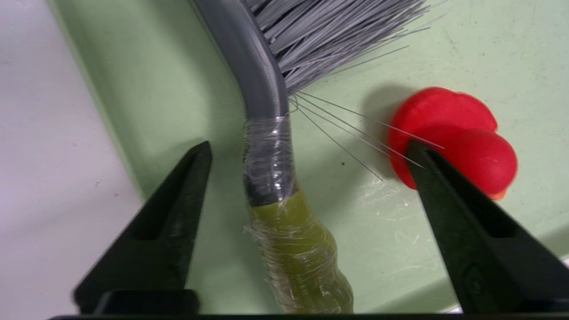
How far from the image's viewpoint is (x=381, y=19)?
10.3 cm

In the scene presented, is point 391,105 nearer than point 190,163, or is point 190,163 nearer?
point 190,163

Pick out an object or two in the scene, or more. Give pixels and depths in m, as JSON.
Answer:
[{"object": "brush", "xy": [267, 146], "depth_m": 0.094}, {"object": "red toy", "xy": [458, 137], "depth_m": 0.120}]

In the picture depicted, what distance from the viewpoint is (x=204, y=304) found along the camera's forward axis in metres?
0.137

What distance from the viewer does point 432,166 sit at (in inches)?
4.00

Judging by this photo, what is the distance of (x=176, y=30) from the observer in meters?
0.123

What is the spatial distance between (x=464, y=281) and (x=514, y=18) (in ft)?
0.439

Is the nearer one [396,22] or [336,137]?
[396,22]

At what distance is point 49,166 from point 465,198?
164 millimetres

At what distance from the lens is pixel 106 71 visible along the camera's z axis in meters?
0.121

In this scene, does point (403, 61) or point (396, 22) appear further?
point (403, 61)

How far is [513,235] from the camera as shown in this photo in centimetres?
7.5

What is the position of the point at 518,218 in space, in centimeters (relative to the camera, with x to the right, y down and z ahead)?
(12.7, 3.2, 15.2)

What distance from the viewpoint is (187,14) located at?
12.3 centimetres

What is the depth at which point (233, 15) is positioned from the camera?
0.083m

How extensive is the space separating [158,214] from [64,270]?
3.43 inches

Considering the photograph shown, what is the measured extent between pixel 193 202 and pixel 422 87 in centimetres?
11.7

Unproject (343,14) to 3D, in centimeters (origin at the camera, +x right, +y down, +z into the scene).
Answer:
(2.1, -4.9, 9.7)
